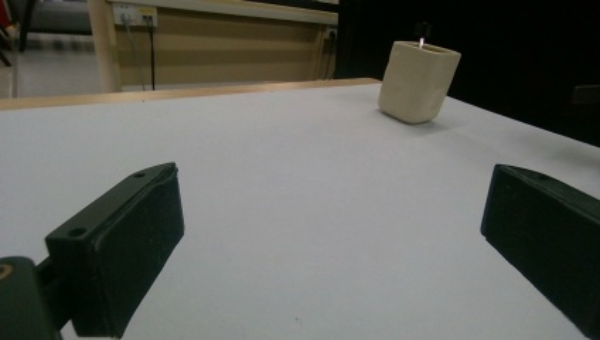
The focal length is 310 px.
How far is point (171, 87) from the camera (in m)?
1.550
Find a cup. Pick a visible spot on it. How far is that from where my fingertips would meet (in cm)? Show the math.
Where the fingertips would meet: pixel (326, 190), depth ≈ 11.4 cm
Cup: pixel (419, 80), depth ≈ 43.8 cm
Ahead = object depth - fingertip depth = 43.8 - 11.4 = 32.4 cm
Right of the fingertips ≈ 16.1 cm
Down from the fingertips ≈ -13.6 cm
Straight-line distance = √(ahead² + right² + down²) = √(32.4² + 16.1² + (-13.6)²) = 38.7 cm
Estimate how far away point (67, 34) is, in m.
3.292
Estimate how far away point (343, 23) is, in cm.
148.3
